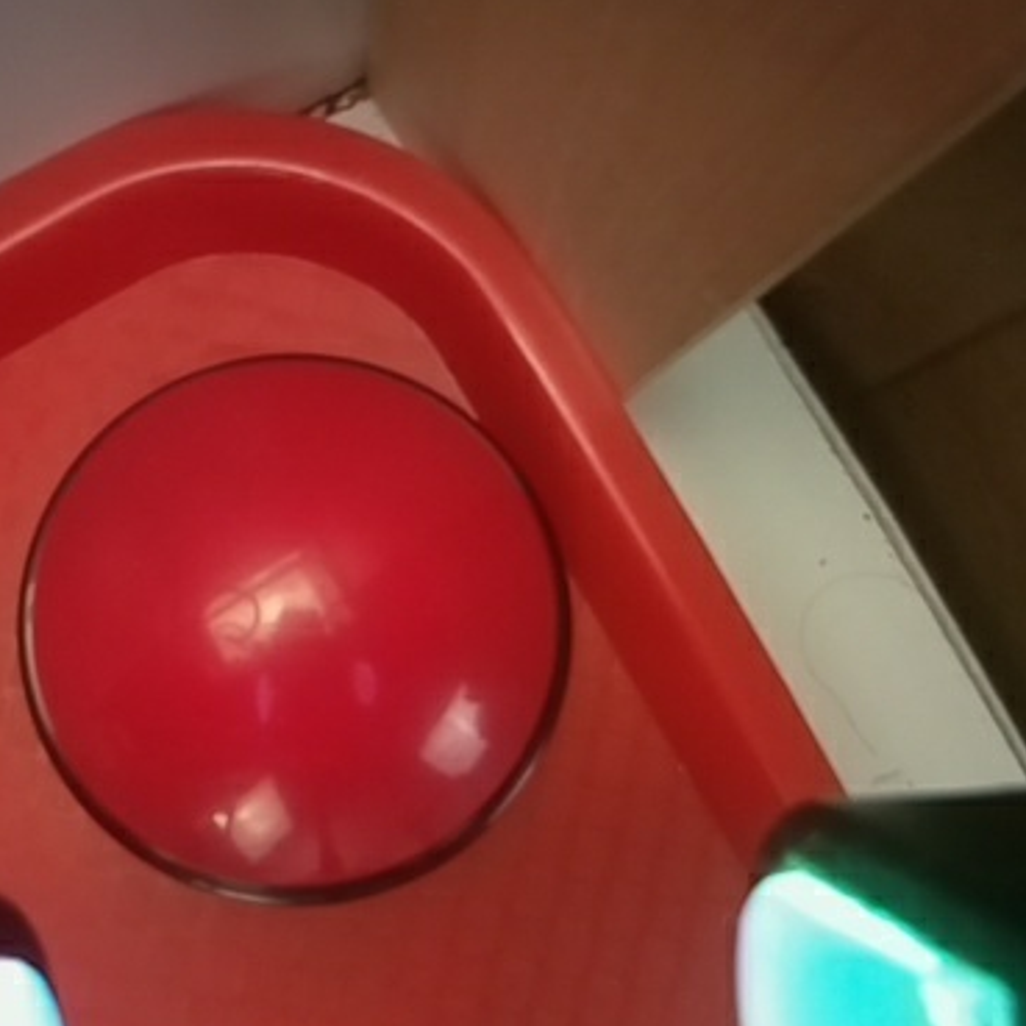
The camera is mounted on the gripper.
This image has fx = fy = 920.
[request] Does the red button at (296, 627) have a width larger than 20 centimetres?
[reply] No.
